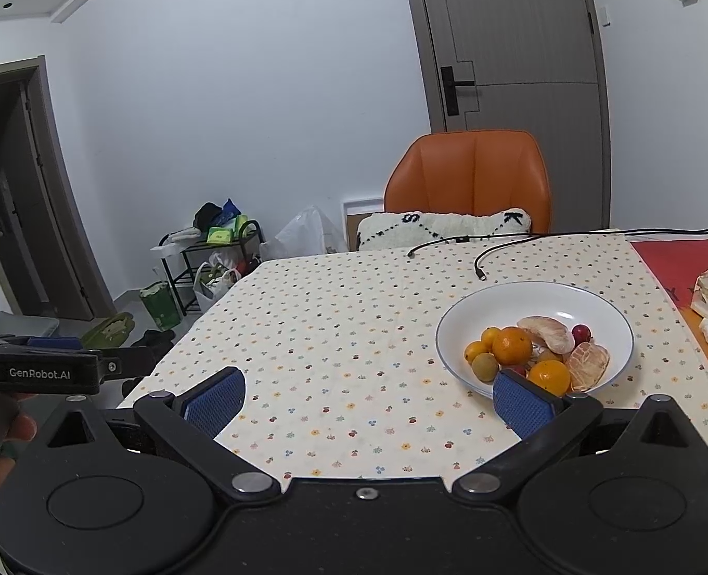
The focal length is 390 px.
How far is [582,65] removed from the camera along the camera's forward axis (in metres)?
1.360

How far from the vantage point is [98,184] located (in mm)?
2302

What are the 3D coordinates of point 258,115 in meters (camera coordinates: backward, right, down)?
(-1.862, -0.510, -0.902)

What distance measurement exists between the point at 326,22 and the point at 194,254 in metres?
1.546

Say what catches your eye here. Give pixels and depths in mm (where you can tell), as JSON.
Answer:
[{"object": "pale peeled segment", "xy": [545, 333], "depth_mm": 355}, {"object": "greenish-brown round fruit", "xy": [486, 366], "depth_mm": 350}, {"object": "flower-dotted tablecloth", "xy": [356, 329], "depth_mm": 503}, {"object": "white cushion", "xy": [444, 227]}, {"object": "small red fruit", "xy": [581, 333], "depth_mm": 355}, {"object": "grey door", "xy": [512, 64], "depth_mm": 1461}]

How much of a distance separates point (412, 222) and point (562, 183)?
1.137 metres

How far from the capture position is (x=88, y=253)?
233.1 centimetres

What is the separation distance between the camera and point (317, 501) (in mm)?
54

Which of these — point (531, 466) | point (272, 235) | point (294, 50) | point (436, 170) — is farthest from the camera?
point (272, 235)

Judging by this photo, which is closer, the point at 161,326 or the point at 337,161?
the point at 337,161

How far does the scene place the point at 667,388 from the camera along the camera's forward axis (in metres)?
0.280

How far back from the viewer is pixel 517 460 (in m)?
0.063

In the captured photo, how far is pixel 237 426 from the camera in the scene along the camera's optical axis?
37.7 centimetres

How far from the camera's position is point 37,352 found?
0.139 metres

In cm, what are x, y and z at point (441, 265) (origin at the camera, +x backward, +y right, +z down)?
(-62.4, 14.3, -3.5)

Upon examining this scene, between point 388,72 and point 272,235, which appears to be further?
point 272,235

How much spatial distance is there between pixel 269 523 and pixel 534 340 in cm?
37.8

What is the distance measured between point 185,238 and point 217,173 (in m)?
0.413
